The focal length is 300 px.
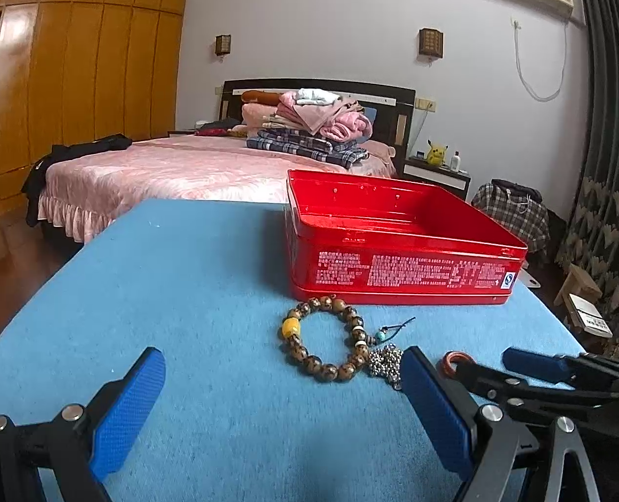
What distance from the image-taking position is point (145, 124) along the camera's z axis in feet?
9.703

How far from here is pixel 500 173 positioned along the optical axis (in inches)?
79.93

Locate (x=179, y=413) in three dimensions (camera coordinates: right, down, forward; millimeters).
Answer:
(-70, 89, 137)

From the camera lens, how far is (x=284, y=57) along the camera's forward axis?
98.09 inches

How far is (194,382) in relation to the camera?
0.524 feet

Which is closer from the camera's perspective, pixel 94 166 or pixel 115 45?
pixel 94 166

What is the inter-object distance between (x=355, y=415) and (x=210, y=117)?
3562 mm

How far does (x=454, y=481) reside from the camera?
112mm

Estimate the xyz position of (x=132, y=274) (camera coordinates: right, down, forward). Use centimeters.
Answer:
(-17.1, 2.1, 25.6)

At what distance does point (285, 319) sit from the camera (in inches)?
8.71

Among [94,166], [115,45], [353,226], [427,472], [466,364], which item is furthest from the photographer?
[115,45]

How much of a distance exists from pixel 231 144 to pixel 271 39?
66.14 inches

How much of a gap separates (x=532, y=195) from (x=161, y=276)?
2409 millimetres

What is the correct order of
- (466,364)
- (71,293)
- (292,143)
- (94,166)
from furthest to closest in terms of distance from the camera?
1. (292,143)
2. (94,166)
3. (71,293)
4. (466,364)

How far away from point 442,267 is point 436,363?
0.292 ft

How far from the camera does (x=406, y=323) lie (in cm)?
23.9

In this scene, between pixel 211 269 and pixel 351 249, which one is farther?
pixel 211 269

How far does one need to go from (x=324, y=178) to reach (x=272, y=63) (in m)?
2.795

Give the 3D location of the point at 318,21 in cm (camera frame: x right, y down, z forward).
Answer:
(13.6, -214.6, 221.7)

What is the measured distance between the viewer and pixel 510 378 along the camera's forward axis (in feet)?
0.407

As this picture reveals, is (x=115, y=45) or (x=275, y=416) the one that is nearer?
(x=275, y=416)

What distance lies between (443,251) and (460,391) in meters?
0.184

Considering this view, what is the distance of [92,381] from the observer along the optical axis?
0.455 feet
